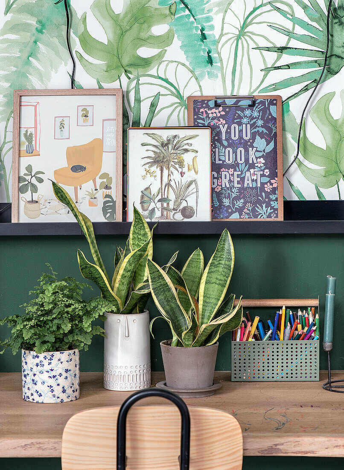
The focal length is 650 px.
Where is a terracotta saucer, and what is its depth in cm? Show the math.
Location: (191, 391)
Endpoints: (155, 386), (221, 386)
Apparent span = 221 - 155 = 66 px
True span: about 15.1 cm
Depth = focal length * true span / apparent span = 650 * 15.1 / 66 = 148.7 cm
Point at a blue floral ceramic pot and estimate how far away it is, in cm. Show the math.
Location: (50, 376)
Endpoints: (21, 377), (78, 375)
Apparent span = sqrt((78 - 21)^2 + (377 - 375)^2) = 57 px
True span: about 12.7 cm
Depth = focal length * true span / apparent span = 650 * 12.7 / 57 = 144.8 cm
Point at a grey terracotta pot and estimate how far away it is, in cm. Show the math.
Location: (188, 365)
Endpoints: (163, 362), (214, 368)
Apparent span = sqrt((214 - 163)^2 + (368 - 362)^2) = 51 px
True span: about 11.8 cm
Depth = focal length * true span / apparent span = 650 * 11.8 / 51 = 150.4 cm
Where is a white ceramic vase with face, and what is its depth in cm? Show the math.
Location: (127, 351)
Endpoints: (124, 390), (129, 314)
Apparent span = sqrt((129 - 124)^2 + (390 - 314)^2) = 76 px
True span: about 18.0 cm
Depth = focal length * true span / apparent span = 650 * 18.0 / 76 = 153.9 cm
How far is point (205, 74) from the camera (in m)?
1.762
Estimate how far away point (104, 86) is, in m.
1.763
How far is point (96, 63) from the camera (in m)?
1.759
